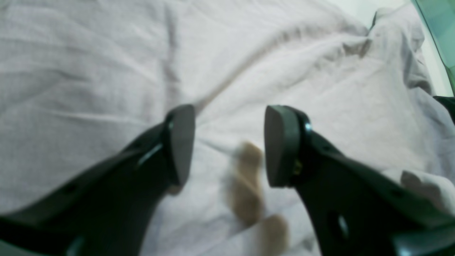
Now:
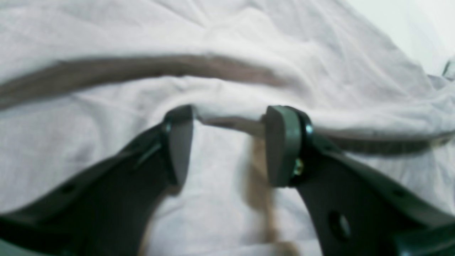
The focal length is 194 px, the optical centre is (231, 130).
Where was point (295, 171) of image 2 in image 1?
on the gripper
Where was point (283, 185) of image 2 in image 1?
on the gripper
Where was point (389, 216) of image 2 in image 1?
on the gripper
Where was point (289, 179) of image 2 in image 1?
on the gripper
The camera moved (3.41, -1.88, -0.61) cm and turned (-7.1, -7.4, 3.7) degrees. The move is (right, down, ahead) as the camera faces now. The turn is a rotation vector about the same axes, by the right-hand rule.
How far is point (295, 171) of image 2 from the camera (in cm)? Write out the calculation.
Match in image 1: it moves with the camera, so can't triangulate
Estimated depth ≈ 9.1 cm
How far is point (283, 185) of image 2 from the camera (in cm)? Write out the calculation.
Match in image 1: it moves with the camera, so can't triangulate
Estimated depth ≈ 9.4 cm
